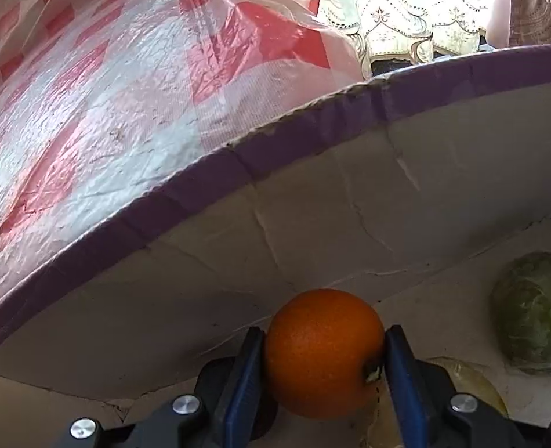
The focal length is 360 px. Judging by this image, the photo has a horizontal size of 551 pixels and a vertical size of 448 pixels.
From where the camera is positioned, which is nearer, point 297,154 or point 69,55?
point 297,154

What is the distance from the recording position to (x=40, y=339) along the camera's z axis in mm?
113

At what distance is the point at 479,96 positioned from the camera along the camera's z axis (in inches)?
3.37

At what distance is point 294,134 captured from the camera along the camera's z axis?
0.091 meters

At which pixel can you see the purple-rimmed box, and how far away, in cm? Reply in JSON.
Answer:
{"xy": [386, 98], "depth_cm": 8.7}

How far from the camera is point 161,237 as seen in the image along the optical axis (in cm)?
10.0

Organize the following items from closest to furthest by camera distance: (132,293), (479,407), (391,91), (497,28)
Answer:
(479,407)
(391,91)
(132,293)
(497,28)

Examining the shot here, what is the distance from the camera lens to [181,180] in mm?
92

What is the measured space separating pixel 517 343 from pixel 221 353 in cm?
13.8

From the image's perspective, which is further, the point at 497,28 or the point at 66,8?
the point at 497,28

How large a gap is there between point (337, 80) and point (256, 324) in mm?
107

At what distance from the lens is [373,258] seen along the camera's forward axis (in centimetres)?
14.2

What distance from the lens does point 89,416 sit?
162 millimetres

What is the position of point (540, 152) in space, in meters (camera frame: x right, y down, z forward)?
(0.100, -0.030, 0.108)

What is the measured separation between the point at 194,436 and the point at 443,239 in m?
0.126

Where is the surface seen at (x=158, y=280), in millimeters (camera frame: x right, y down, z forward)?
(-39, 18, 113)

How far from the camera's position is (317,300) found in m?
0.110

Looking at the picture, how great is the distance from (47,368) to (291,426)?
0.389 ft
